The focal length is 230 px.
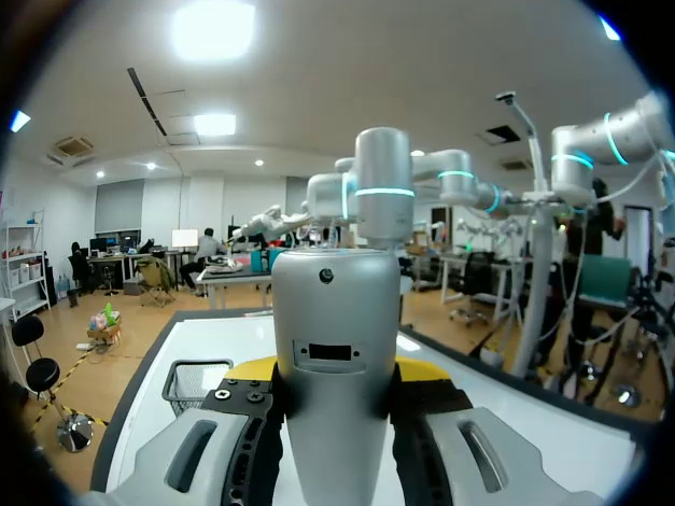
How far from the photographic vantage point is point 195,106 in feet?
6.409

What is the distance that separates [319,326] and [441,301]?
3.657 m

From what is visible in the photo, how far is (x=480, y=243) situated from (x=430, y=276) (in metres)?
1.466

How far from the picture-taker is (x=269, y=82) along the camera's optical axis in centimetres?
183.9

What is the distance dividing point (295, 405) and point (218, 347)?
46.0cm

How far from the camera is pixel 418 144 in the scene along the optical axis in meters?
3.339

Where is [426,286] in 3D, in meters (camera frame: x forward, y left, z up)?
(4.316, -1.798, -0.676)

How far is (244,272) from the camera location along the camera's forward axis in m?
1.523

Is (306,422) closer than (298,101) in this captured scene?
Yes

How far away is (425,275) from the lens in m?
4.564

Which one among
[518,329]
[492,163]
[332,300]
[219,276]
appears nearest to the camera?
[332,300]

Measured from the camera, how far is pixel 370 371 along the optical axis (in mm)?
73

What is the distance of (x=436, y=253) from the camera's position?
13.655 ft

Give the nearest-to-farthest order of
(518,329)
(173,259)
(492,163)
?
(518,329)
(492,163)
(173,259)

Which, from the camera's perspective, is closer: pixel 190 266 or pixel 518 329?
pixel 518 329

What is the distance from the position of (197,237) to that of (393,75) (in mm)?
4359

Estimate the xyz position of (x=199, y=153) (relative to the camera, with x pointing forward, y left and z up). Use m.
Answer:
(3.239, 2.446, 1.789)

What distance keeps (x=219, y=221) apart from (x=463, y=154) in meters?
4.813

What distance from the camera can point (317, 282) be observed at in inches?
2.78

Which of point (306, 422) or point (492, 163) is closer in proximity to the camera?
point (306, 422)

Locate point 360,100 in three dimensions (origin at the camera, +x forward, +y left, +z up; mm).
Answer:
(2274, -259, 1821)

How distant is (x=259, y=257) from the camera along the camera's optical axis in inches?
62.16

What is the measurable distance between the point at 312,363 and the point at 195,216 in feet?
16.922
